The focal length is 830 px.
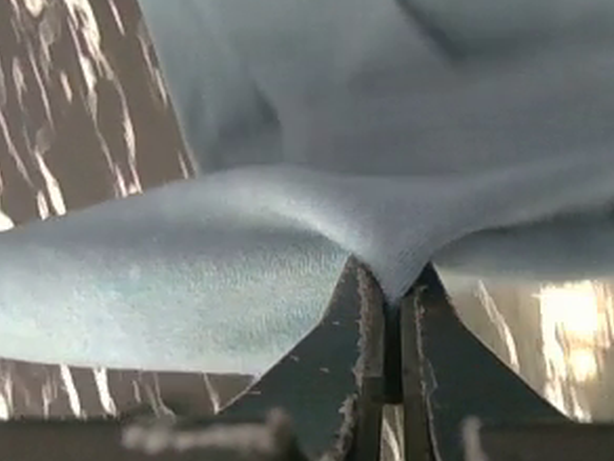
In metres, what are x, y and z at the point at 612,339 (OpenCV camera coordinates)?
(0.112, 0.040, 0.295)

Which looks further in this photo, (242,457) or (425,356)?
(425,356)

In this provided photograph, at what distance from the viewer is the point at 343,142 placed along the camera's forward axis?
32.2cm

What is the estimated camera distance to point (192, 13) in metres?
0.366

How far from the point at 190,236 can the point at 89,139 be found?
0.825ft

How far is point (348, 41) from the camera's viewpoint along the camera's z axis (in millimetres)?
320

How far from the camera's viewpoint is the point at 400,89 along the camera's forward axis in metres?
0.308

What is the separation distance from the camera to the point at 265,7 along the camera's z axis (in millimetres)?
340

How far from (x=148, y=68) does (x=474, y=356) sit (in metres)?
0.328

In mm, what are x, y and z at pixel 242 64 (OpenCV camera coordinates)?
(-27, -72, 359)

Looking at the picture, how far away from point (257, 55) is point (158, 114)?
0.074 m

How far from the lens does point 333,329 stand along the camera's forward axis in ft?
0.356

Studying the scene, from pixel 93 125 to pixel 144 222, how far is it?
227 mm

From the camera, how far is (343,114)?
32.5 centimetres

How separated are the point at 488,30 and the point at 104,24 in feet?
0.672

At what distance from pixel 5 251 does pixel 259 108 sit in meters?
0.133

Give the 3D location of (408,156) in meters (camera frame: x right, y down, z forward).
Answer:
(0.037, -0.027, 0.297)

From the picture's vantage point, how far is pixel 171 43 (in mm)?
381

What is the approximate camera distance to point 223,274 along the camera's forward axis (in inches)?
7.98
